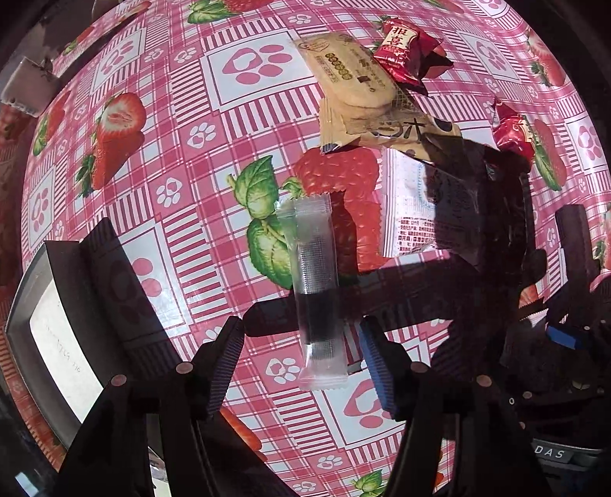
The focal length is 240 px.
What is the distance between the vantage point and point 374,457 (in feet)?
0.43

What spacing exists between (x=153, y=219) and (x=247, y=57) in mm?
138

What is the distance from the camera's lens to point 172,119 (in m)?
0.13

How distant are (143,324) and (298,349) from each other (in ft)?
0.35

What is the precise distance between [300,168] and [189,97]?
10.3 centimetres

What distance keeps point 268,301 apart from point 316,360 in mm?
43

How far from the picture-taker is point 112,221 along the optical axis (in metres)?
0.13

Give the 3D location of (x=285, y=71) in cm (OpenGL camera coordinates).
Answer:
(-1.4, 12.4, -13.5)

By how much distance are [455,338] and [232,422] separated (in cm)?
16.6

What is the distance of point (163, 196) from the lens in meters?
0.13

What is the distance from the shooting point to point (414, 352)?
131mm

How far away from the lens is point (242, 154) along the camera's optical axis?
134 millimetres

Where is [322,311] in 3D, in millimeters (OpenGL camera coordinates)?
(9, -31, -116)

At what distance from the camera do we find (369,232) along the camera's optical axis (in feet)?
0.42

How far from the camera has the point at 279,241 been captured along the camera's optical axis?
128 mm

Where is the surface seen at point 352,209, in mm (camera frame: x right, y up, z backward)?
(26, 22, -129)

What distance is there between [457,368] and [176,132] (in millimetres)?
257

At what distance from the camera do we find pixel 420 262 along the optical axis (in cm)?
13.0
